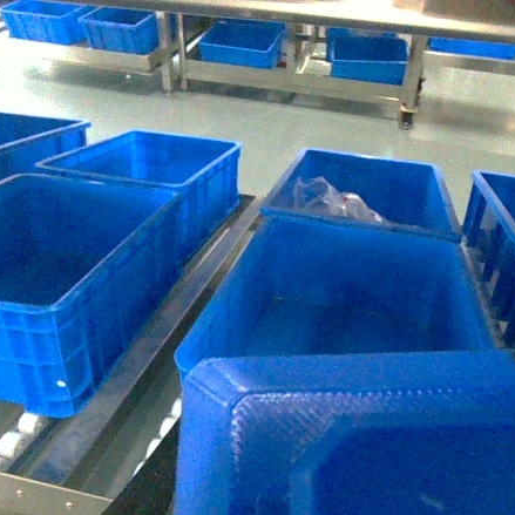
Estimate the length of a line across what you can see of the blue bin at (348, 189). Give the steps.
Physical size ≈ 34.3 cm
Edge pixels: (280, 179), (451, 204)
Apparent size = √((451 - 280)² + (204 - 179)²) = 173 px
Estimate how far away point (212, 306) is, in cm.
53.1
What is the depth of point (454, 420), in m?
0.068
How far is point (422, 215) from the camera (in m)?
1.165
